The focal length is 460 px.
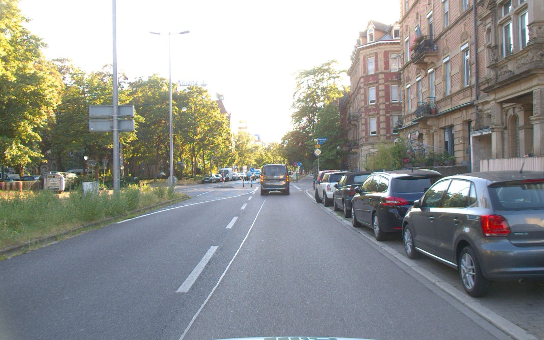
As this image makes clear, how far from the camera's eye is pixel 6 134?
34.6 metres

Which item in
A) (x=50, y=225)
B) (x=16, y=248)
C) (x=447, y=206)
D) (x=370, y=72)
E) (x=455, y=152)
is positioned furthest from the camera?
(x=370, y=72)

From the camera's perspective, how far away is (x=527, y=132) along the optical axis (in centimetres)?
1851

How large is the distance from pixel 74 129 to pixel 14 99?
39.8 ft

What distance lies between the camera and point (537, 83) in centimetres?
1535

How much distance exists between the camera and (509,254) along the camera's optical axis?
5.13 meters

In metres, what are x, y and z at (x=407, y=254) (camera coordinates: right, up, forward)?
(2.46, -1.57, 8.64)

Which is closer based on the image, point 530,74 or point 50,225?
point 50,225

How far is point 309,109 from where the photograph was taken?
73474 mm

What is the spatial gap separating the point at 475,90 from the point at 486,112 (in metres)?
1.71

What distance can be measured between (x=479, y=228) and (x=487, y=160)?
1466cm

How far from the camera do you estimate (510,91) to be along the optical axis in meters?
17.2

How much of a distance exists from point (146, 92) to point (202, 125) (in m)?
9.38

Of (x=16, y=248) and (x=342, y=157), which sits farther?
(x=342, y=157)

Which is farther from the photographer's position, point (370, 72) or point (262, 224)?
point (370, 72)

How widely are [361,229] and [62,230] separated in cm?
750

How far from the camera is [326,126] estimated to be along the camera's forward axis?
222 feet

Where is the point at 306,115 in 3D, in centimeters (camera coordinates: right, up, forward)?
(499, 828, 7640)

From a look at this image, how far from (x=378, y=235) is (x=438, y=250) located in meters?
3.36

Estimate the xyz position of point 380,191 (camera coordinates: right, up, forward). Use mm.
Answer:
(2347, -511, 10318)

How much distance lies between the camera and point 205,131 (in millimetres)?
76390

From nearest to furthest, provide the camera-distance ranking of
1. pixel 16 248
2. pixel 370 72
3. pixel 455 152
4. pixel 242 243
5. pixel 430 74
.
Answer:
1. pixel 16 248
2. pixel 242 243
3. pixel 455 152
4. pixel 430 74
5. pixel 370 72

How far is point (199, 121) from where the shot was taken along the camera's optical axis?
68.7 m
